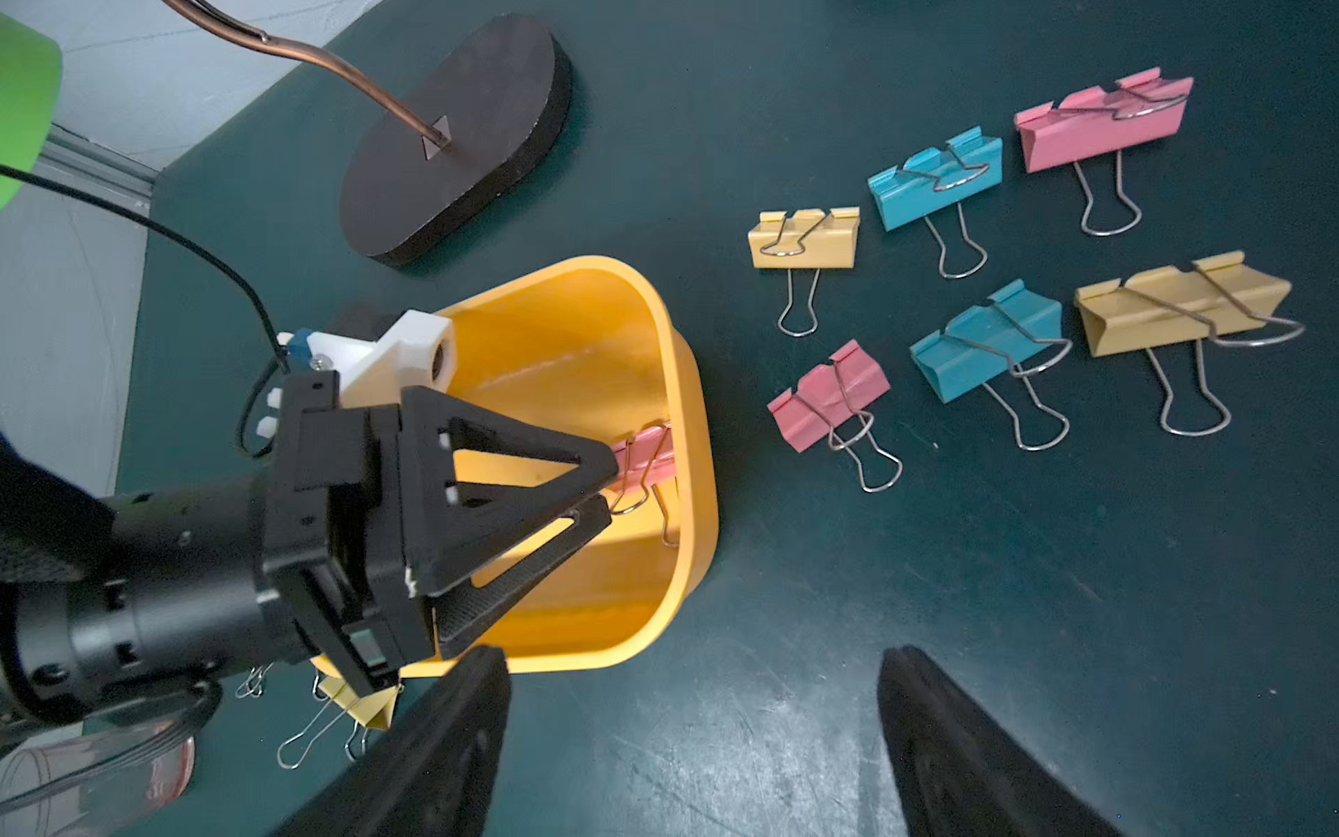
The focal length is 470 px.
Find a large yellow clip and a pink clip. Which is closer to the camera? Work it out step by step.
Large yellow clip: at (1181, 304), depth ≈ 17.1 cm
Pink clip: at (1100, 126), depth ≈ 19.9 cm
Depths: 17.1 < 19.9
Answer: large yellow clip
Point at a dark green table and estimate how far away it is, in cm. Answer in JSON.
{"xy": [905, 579], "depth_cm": 20.8}
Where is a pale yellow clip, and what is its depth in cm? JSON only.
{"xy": [804, 236], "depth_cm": 22.0}
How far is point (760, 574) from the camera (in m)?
0.232
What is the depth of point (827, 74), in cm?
26.5
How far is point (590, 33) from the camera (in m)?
0.344
